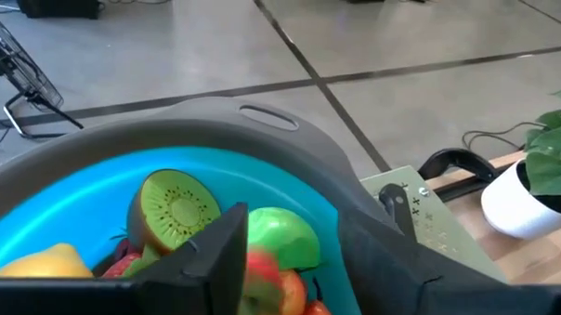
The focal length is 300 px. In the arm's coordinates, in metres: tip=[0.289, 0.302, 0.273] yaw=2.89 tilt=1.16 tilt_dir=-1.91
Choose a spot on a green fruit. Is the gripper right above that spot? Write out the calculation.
Green fruit: at (280, 232)
Where the gripper would land: (277, 258)
Error right in the image ~ 0.002 m
Error up in the image ~ 0.013 m
Image right, in the arm's axes = (cos(yaw), sin(yaw)) = (cos(2.89), sin(2.89)) = (-0.969, 0.249)
Image up, in the arm's axes = (-sin(yaw), cos(yaw)) = (-0.249, -0.969)
Move = error right * image right + error up * image up = 0.002 * (-0.969, 0.249) + 0.013 * (-0.249, -0.969) = (-0.005, -0.012) m
New position = tip + move = (0.289, 0.302) + (-0.005, -0.012) = (0.284, 0.290) m
Distance to move = sqrt((-0.005)**2 + (-0.012)**2) = 0.013 m
Lined up (within 0.02 m)? 0.013 < 0.02, so yes
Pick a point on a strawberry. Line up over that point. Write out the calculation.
Strawberry: at (116, 269)
Where the gripper would land: (277, 258)
Error right in the image ~ -0.066 m
Error up in the image ~ -0.004 m
Image right, in the arm's axes = (cos(yaw), sin(yaw)) = (cos(2.89), sin(2.89)) = (-0.969, 0.249)
Image up, in the arm's axes = (-sin(yaw), cos(yaw)) = (-0.249, -0.969)
Move = error right * image right + error up * image up = -0.066 * (-0.969, 0.249) + (-0.004) * (-0.249, -0.969) = (0.065, -0.013) m
New position = tip + move = (0.289, 0.302) + (0.065, -0.013) = (0.354, 0.289) m
Distance to move = sqrt(0.065**2 + (-0.013)**2) = 0.066 m
Lined up to begin with (within 0.02 m)? 0.066 >= 0.02, so no
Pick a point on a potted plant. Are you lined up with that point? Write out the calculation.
Potted plant: at (520, 200)
Where the gripper would land: (277, 258)
Error right in the image ~ 0.359 m
Error up in the image ~ 0.188 m
Image right, in the arm's axes = (cos(yaw), sin(yaw)) = (cos(2.89), sin(2.89)) = (-0.969, 0.249)
Image up, in the arm's axes = (-sin(yaw), cos(yaw)) = (-0.249, -0.969)
Move = error right * image right + error up * image up = 0.359 * (-0.969, 0.249) + 0.188 * (-0.249, -0.969) = (-0.395, -0.093) m
New position = tip + move = (0.289, 0.302) + (-0.395, -0.093) = (-0.106, 0.209) m
Distance to move = sqrt((-0.395)**2 + (-0.093)**2) = 0.406 m
Lined up (within 0.02 m)? 0.406 >= 0.02, so no
